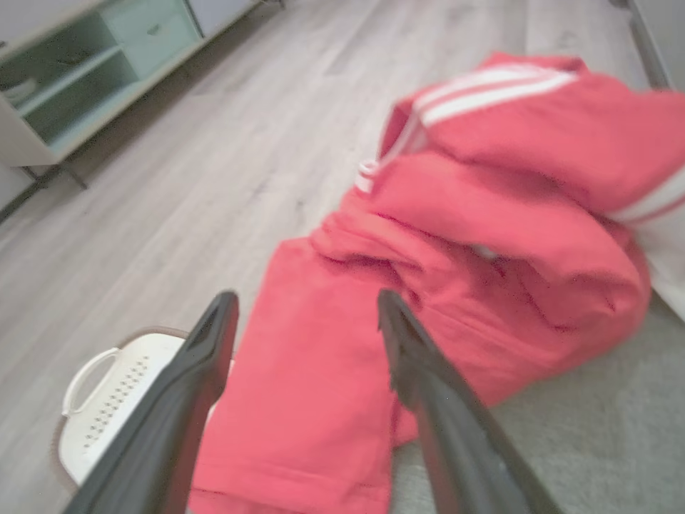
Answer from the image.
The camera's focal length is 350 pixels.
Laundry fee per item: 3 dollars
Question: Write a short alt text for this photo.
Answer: A robot gripper reaches toward a crumpled red garment, with a white basket and a cabinet on the floor beyond.

Question: nearer the camera? pixel (120, 95) or the crumpled red jersey at (492, 236)
Answer: crumpled red jersey at (492, 236)

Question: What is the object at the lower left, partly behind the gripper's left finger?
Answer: A white basket with a handle

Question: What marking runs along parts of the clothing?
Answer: White stripes

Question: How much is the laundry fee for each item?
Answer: The laundry fee is 3 dollars per item.

